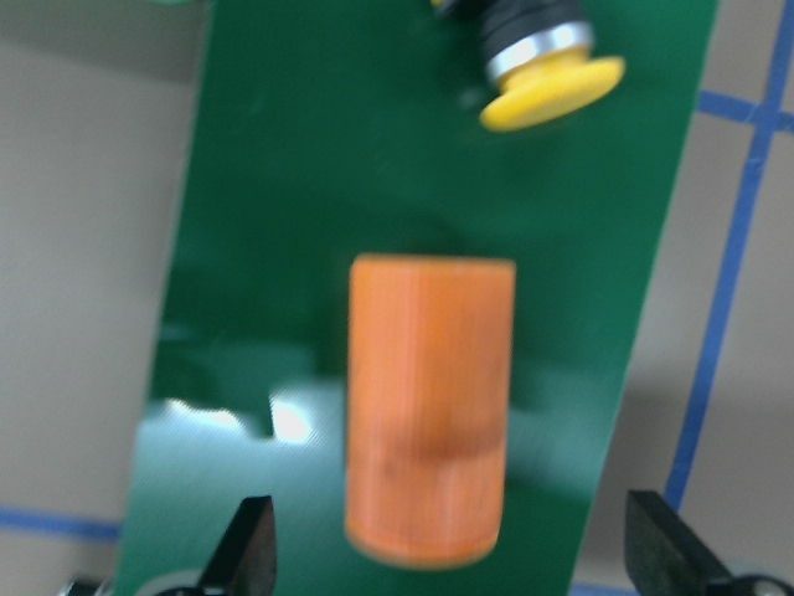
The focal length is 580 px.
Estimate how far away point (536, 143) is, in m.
0.177
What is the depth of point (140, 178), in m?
0.235
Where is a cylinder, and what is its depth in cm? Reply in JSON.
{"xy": [431, 317], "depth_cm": 16.1}
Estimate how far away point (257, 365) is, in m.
0.176
